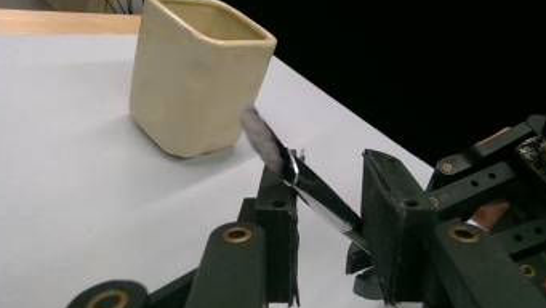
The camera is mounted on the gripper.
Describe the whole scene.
A black gripper holds a slim brush-like object between its jaws above a pale tabletop. A cream-coloured container with angular sides stands on the table behind it. The background on the right is very dark, and part of another dark mechanical arm shows at the right edge.
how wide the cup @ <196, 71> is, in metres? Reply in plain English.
Around 0.095 m across.
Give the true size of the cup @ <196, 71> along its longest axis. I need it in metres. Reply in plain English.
It's 0.134 m long.
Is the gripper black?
Yes, it's black.
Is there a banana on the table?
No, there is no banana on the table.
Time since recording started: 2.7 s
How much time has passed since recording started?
2.7 seconds have passed since recording started.
